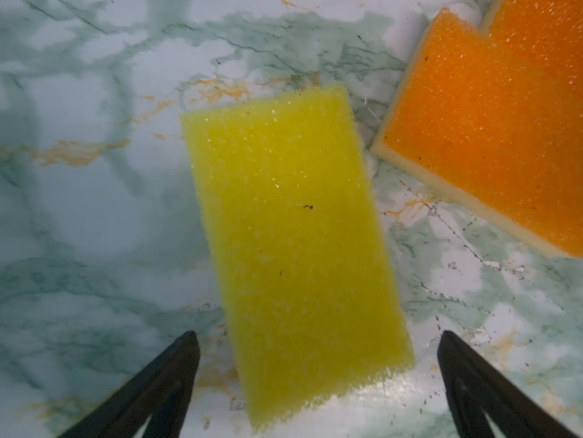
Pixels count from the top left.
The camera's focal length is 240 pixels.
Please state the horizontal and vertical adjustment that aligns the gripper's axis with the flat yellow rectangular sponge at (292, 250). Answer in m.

0.008 metres to the left, then 0.028 metres up.

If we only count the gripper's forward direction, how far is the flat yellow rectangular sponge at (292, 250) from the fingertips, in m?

Approximately 0.019 metres.

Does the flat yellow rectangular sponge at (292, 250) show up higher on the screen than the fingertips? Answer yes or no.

Yes.

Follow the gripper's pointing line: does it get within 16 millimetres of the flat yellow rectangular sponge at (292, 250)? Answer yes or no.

No.

